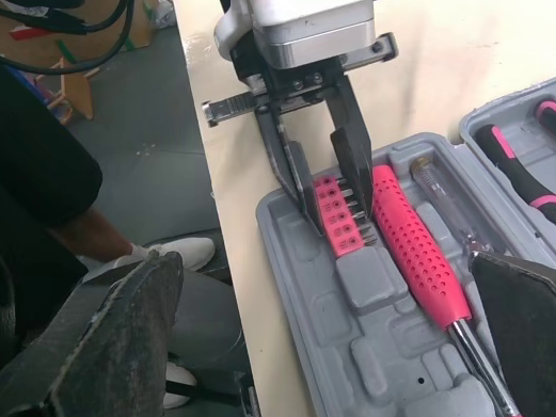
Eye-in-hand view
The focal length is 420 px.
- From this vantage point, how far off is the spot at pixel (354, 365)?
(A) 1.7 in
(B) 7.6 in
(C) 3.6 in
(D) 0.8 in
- B
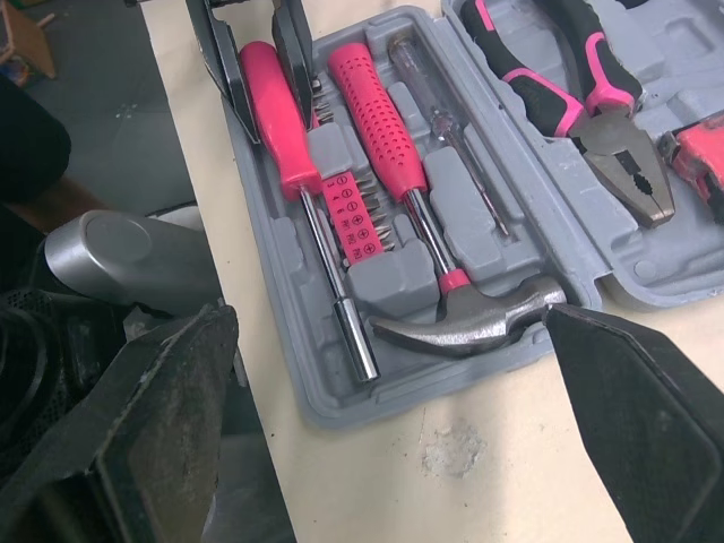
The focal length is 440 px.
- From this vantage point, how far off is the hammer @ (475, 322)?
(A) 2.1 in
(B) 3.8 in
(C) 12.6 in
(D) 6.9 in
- D
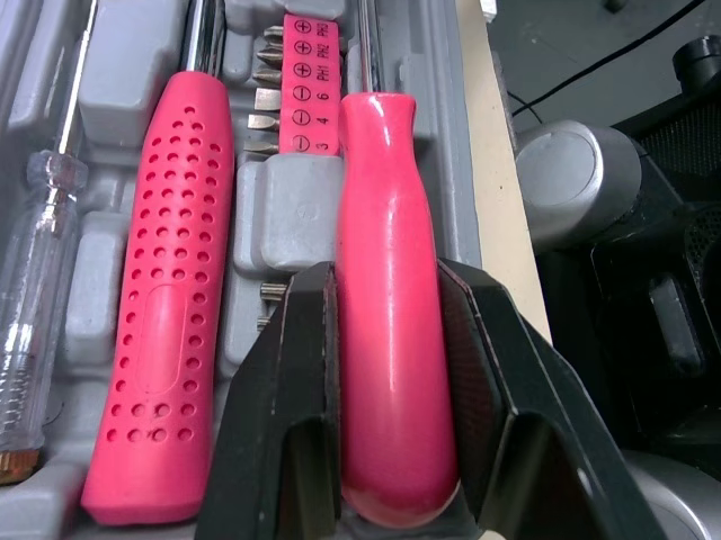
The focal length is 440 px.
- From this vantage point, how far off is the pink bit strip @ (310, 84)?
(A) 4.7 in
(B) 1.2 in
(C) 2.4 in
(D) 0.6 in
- A
